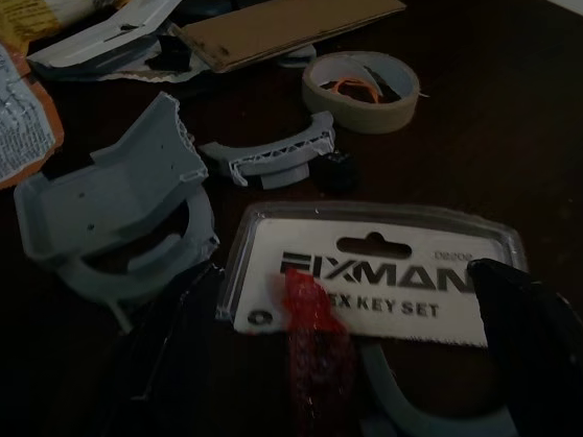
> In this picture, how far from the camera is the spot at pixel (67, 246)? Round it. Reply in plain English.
The spot at pixel (67, 246) appears at a camera distance of 17cm.
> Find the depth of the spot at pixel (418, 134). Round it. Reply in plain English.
From the lens, the spot at pixel (418, 134) is about 21cm away.
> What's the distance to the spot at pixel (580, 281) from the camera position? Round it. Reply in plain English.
The distance from the camera to the spot at pixel (580, 281) is 17cm.
